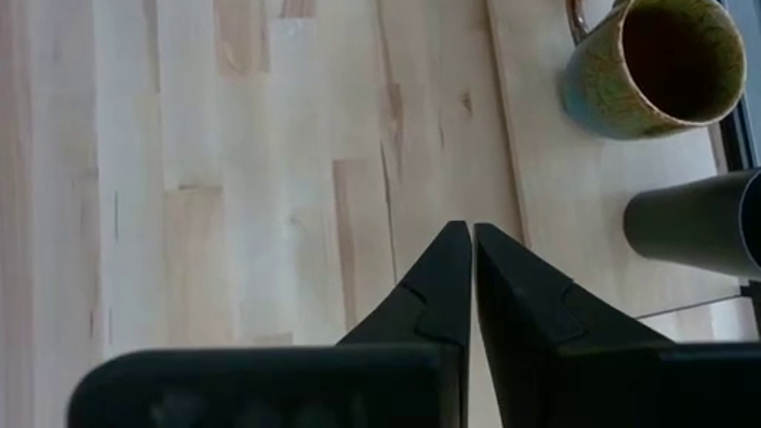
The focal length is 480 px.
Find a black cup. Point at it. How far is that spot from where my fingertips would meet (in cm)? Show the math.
Where the fingertips would meet: pixel (483, 245), depth ≈ 10.9 cm
Black cup: pixel (712, 233), depth ≈ 31.1 cm
Ahead = object depth − fingertip depth = 31.1 − 10.9 = 20.2 cm
Right of the fingertips ≈ 16.9 cm
Down from the fingertips ≈ 2.7 cm
Total distance = √(ahead² + right² + down²) = √(20.2² + 16.9² + 2.7²) = 26.5 cm
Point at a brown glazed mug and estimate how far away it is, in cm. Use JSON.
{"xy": [656, 70], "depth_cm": 38.4}
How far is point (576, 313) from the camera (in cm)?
6.7
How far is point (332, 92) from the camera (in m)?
0.42
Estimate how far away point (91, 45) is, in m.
0.38
